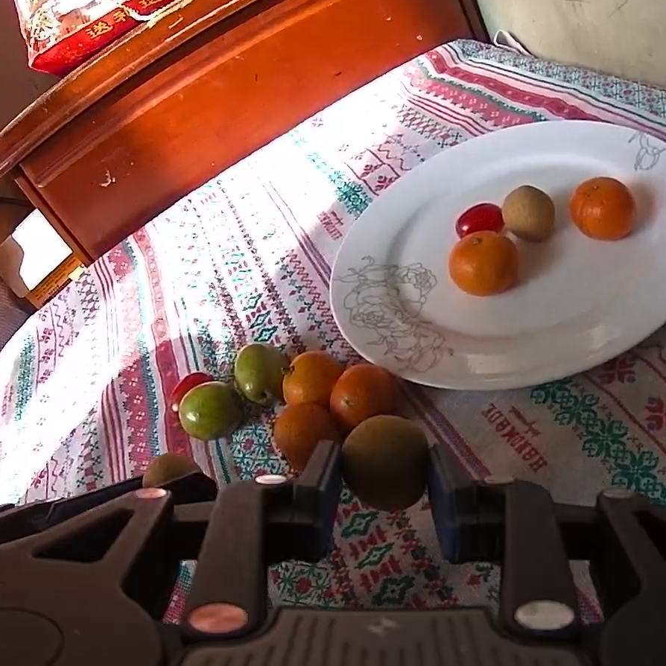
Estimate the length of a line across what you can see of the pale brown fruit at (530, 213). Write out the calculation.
Real size ≈ 2.8 cm
Edges: (503, 203), (555, 223)
Size in the image = sqrt((555 - 503)^2 + (223 - 203)^2) = 56 px
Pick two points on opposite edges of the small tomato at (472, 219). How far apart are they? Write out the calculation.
Real size ≈ 2.5 cm
Edges: (455, 223), (502, 215)
Size in the image = sqrt((502 - 455)^2 + (223 - 215)^2) = 48 px
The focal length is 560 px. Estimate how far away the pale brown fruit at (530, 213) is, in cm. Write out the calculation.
Distance from the camera = focal length * real size / size in the image = 560 * 2.8 / 56 = 28.0 cm
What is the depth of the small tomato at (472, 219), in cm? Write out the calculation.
Distance from the camera = focal length * real size / size in the image = 560 * 2.5 / 48 = 29.2 cm
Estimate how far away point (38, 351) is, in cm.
42.6
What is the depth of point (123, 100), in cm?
40.7
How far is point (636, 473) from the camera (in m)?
0.174
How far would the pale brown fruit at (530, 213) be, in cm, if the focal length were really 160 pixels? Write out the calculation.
Distance from the camera = focal length * real size / size in the image = 160 * 2.8 / 56 = 8.0 cm
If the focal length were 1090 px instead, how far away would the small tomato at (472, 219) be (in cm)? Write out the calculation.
Distance from the camera = focal length * real size / size in the image = 1090 * 2.5 / 48 = 56.8 cm
